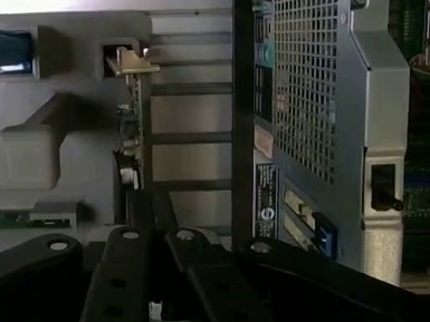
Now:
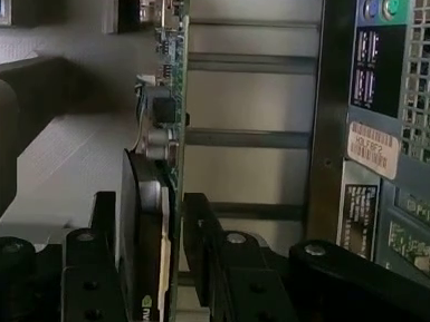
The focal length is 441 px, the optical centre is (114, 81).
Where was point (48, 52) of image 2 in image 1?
[61, 91]
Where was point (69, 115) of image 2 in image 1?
[76, 131]
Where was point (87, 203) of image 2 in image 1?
[92, 186]
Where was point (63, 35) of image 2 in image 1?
[69, 79]
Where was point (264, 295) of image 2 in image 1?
on the gripper
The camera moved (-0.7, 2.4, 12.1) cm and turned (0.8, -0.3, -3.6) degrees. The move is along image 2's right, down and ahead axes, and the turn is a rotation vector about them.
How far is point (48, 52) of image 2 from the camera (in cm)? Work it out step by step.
In image 1: (61, 91)
Lens distortion: small
Without the rotation = (61, 91) rotated by (-0.8, 0.3, 3.6) degrees = (63, 94)
Parallax in y = 94 − 52 = 42 px
Pixels from centre = 94 − 81 = 13 px
Depth = (focal length × move down − pixels from centre × move ahead) ÷ parallax = (441 × 2.4 − 13 × 12.1) ÷ 42 = (1058.4 − 157.3) ÷ 42 = 901.1 ÷ 42 = 21.5 cm
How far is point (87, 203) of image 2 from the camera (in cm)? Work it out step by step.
In image 1: (92, 186)
Lens distortion: small
Without the rotation = (92, 186) rotated by (-0.8, 0.3, 3.6) degrees = (87, 191)
Parallax in y = 191 − 203 = -12 px
Pixels from centre = 191 − 81 = 110 px
Depth = (focal length × move down − pixels from centre × move ahead) ÷ parallax = (441 × 2.4 − 110 × 12.1) ÷ (-12) = (1058.4 − 1331) ÷ (-12) = -272.6 ÷ (-12) = 22.7 cm
